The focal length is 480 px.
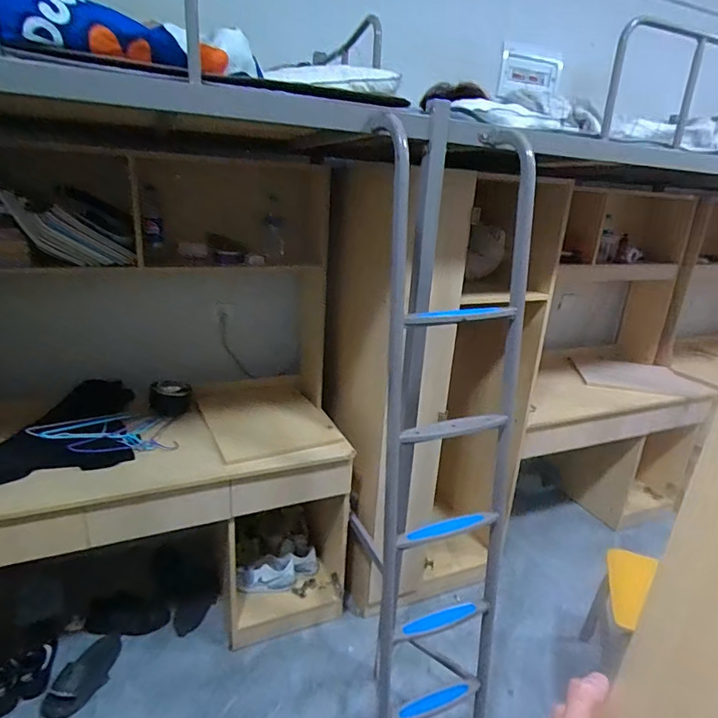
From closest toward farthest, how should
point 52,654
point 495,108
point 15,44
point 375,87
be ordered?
1. point 15,44
2. point 375,87
3. point 495,108
4. point 52,654

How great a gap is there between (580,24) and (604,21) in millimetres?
101

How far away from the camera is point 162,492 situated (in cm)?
140.0

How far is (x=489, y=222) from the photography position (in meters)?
1.757

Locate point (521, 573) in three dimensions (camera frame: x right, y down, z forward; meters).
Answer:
(0.657, 0.866, 1.953)

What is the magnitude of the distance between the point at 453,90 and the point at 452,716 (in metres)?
1.852

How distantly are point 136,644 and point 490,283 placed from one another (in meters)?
1.803

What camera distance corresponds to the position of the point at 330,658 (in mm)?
1630

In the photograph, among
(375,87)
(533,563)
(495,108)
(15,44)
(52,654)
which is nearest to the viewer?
(15,44)

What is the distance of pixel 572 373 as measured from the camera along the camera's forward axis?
7.553 ft

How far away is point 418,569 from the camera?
5.797ft

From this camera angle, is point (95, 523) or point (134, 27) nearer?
point (134, 27)

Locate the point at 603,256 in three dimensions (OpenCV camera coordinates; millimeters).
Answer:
(1122, -472, 2220)

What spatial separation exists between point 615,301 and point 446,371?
1409mm

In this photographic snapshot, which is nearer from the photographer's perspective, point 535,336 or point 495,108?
point 495,108

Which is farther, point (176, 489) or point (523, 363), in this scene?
point (523, 363)

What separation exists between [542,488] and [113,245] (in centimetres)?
231.8

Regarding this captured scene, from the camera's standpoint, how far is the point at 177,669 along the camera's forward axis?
1.564 meters

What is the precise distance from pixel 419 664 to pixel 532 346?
115.7 cm

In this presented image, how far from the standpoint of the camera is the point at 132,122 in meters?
1.157

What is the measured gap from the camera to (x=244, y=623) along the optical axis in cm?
170.5

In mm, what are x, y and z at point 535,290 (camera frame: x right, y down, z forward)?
(598, -232, 1641)

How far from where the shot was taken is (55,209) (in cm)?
132.5
